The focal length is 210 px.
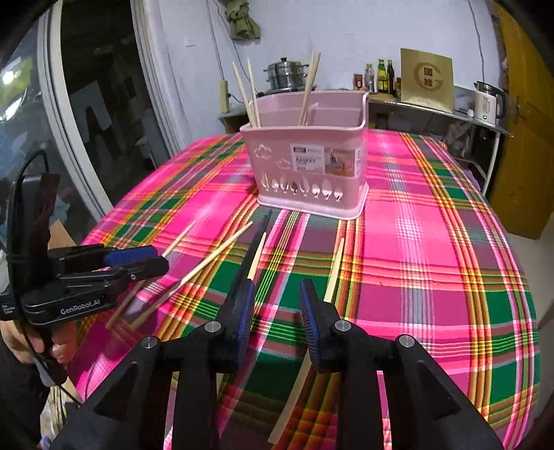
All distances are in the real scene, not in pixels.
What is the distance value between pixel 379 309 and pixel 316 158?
0.528 ft

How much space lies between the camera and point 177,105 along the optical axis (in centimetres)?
97.9

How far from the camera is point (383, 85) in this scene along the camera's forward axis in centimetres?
102.9

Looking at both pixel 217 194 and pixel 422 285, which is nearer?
pixel 422 285

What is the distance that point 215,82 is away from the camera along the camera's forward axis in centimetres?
109.5

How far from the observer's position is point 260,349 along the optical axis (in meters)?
0.150

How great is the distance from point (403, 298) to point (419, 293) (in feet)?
0.060

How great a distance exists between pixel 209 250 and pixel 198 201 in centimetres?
12.7

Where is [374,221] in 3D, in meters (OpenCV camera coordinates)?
(0.116, -0.013, 0.233)

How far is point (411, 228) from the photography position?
0.212 meters

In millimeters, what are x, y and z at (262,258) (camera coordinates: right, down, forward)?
(-13, 27, 223)

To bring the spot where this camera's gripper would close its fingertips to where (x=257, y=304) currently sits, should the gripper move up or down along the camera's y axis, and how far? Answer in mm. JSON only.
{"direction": "down", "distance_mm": 28}

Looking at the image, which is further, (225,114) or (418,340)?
(225,114)

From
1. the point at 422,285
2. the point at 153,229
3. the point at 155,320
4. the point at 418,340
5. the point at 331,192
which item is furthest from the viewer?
the point at 153,229

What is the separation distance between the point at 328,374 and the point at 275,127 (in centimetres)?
23.6

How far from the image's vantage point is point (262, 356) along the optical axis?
146mm

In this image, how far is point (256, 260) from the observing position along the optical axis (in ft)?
0.726

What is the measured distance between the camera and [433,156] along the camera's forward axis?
344 mm

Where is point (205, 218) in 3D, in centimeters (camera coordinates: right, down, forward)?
(-10.2, -1.9, 29.7)

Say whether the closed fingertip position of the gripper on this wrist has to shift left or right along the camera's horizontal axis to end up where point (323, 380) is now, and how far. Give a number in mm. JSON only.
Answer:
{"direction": "right", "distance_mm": 34}

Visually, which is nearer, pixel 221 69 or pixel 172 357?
pixel 172 357

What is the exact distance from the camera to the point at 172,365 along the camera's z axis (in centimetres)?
6.4

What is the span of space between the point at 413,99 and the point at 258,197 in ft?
3.499

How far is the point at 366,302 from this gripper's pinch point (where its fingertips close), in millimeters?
87

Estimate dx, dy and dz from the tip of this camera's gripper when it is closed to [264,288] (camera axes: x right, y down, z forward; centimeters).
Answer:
(-1.2, 1.6, 6.5)

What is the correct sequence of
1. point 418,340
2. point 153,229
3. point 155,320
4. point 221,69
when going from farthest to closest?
1. point 221,69
2. point 153,229
3. point 155,320
4. point 418,340

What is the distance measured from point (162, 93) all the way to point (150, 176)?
2.665ft
